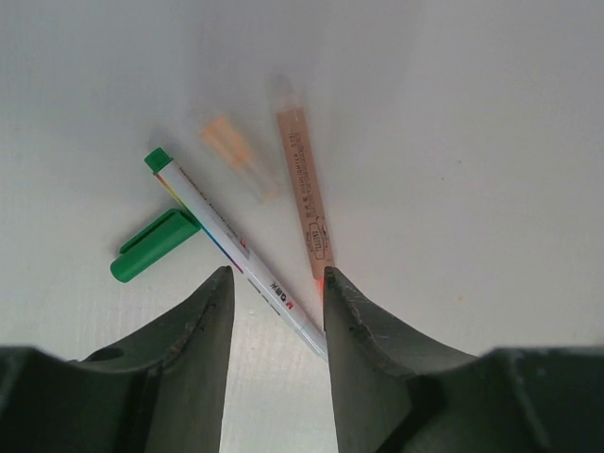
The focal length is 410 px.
### If a marble started at the green pen cap near column 176, row 226 and rolled straight toward the right edge of the photo, would it cross the photo's centre line?
Yes

### In normalised coordinates running from -1 at the right edge to +1 at the left edge, is the green pen cap near column 176, row 226's horizontal coordinate positive or negative?
Positive

